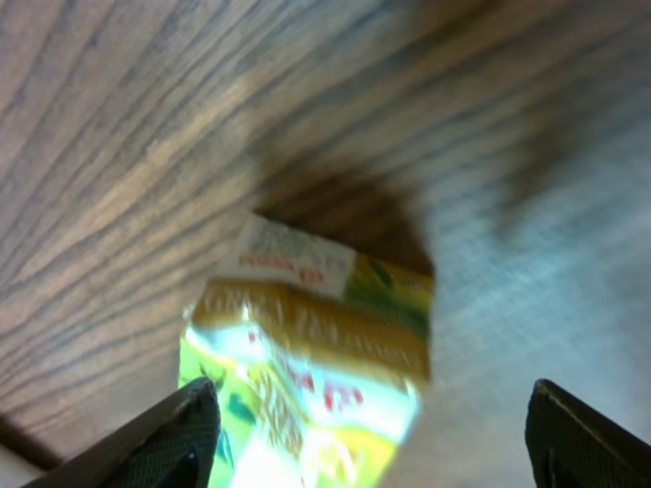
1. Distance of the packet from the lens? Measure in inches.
about 3.7 in
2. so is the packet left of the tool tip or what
yes
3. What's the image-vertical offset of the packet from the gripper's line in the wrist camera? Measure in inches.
0.5 in up
